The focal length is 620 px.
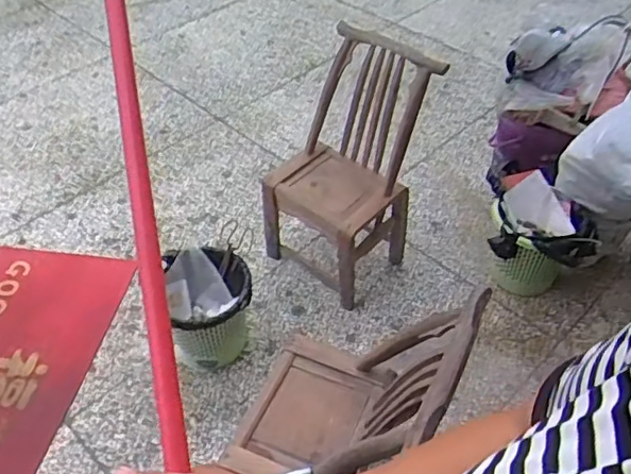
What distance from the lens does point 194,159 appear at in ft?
8.397

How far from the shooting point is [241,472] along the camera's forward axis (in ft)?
4.180

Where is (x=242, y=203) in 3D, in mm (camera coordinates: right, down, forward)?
(-273, -126, 2335)

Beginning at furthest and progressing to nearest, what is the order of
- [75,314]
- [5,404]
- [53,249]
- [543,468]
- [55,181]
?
[55,181]
[53,249]
[75,314]
[5,404]
[543,468]

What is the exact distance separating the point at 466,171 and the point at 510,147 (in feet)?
0.921

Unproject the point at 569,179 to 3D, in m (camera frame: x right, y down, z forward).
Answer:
(0.710, -0.162, 1.738)

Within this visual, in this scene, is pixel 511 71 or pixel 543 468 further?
pixel 511 71

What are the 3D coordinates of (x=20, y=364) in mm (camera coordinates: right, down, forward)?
(-874, 376, 1844)

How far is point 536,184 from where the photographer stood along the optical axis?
1831 millimetres

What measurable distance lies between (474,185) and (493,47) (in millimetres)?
835

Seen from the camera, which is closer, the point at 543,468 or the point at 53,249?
the point at 543,468

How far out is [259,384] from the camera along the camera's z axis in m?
1.774

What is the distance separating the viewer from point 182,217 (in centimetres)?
227.8

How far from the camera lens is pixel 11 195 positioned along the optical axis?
2435mm

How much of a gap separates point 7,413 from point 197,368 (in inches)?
20.93

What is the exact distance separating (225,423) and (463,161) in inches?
51.06

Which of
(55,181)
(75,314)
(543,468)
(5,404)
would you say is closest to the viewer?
(543,468)

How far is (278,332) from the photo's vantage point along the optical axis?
75.25 inches

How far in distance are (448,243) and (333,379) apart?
829mm

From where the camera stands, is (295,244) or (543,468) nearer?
(543,468)

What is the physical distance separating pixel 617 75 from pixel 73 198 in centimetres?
193.2

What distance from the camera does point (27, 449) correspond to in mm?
1667

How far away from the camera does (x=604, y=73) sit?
1683 millimetres
